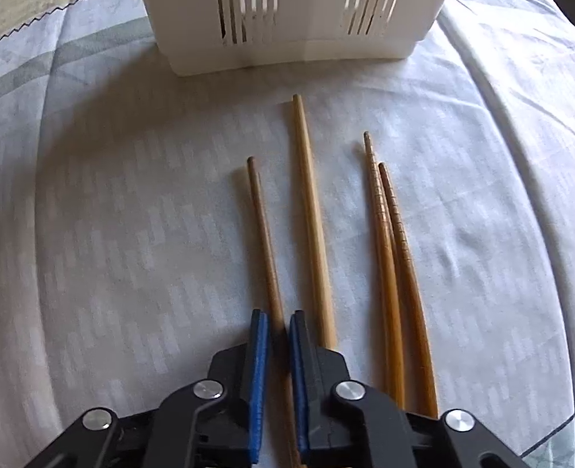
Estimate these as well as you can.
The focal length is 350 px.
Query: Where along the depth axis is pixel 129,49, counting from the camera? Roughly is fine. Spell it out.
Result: seven inches
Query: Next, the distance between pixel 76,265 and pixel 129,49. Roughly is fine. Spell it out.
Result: five inches
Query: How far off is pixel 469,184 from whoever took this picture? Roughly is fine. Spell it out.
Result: six inches
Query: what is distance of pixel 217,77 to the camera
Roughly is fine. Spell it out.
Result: six inches
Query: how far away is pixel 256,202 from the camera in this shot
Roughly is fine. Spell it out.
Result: six inches
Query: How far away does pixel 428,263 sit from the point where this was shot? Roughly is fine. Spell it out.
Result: six inches
